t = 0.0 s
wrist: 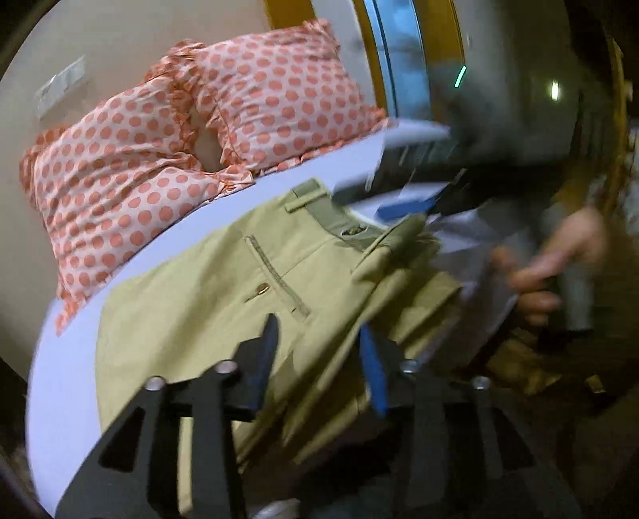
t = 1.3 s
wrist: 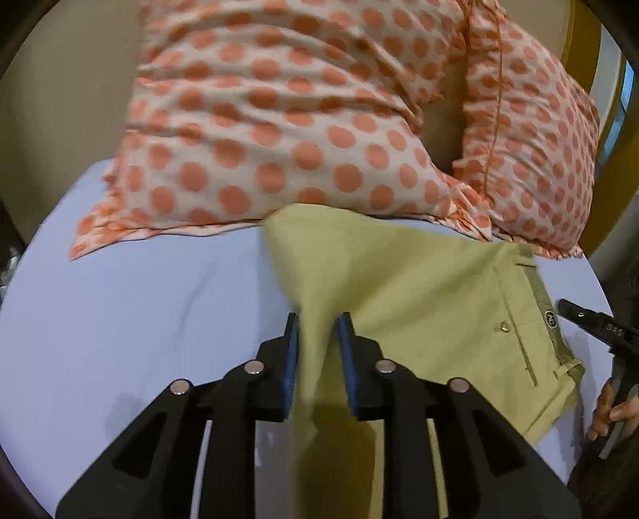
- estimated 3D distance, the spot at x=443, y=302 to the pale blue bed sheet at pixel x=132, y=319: 9.7 in.
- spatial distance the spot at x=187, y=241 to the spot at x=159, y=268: 1.5 in.
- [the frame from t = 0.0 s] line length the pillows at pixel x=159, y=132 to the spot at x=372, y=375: 23.1 in.
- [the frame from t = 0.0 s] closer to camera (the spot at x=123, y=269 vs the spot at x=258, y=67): The spot at x=123, y=269.
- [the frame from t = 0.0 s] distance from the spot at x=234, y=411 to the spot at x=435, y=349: 5.4 in.
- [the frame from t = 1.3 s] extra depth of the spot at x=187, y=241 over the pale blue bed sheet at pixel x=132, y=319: 2.3 in.
